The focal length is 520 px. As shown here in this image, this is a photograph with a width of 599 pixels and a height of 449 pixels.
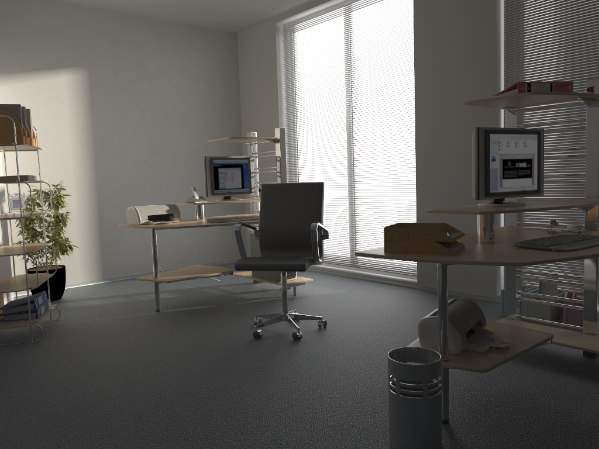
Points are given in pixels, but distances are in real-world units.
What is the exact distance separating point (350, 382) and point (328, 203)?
3296 mm

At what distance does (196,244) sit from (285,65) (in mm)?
2466

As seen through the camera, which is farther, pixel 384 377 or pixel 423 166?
pixel 423 166

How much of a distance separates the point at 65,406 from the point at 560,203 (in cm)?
282

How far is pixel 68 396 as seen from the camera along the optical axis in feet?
8.78

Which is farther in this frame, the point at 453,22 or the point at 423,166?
the point at 423,166

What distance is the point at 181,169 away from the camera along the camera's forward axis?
20.8 feet

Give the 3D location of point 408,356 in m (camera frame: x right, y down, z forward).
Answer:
(0.45, 0.55, 2.15)

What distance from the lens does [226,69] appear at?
669 cm

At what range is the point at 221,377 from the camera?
2860mm

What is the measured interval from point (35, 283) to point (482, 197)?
3.10 metres

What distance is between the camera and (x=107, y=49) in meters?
5.69

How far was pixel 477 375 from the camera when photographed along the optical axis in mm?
2767

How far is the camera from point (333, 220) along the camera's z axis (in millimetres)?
5789

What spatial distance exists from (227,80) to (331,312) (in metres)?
3.81

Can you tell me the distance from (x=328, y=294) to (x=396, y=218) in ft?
3.65

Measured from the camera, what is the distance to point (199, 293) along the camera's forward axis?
5.04 m

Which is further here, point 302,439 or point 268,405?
point 268,405

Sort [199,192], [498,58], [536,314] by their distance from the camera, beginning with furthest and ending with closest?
[199,192]
[498,58]
[536,314]

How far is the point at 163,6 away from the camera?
5.65 meters

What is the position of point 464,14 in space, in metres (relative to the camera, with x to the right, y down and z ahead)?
(1.37, -1.74, 4.31)

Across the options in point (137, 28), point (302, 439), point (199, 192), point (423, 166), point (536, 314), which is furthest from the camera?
point (199, 192)

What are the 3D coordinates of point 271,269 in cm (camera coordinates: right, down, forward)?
(-18, 29, 337)
